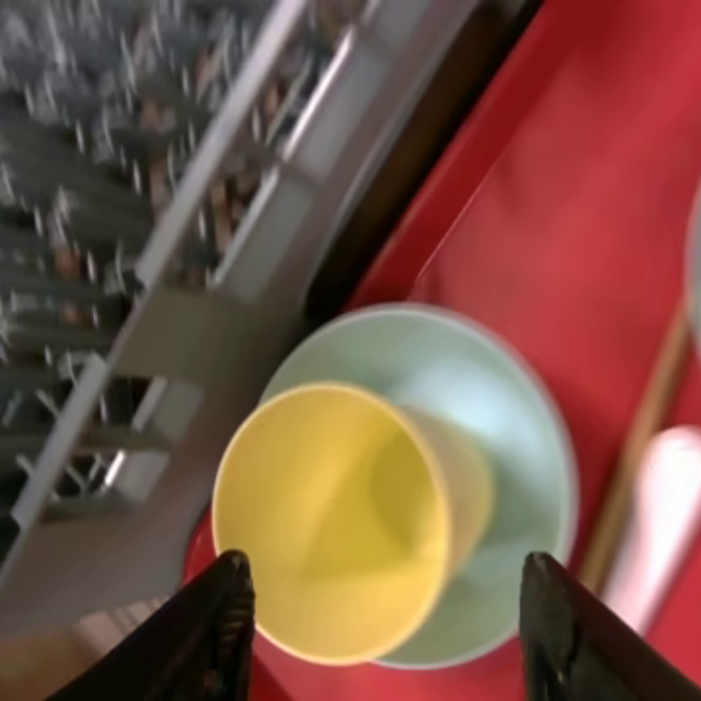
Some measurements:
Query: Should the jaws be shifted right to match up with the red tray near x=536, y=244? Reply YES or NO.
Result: YES.
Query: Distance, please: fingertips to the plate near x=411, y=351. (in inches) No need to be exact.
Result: 6 inches, roughly.
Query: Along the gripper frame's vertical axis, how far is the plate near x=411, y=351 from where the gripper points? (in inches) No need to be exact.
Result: The gripper should go 1 inch down.
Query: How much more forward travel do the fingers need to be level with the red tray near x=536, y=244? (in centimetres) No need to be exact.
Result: It's 17 centimetres.
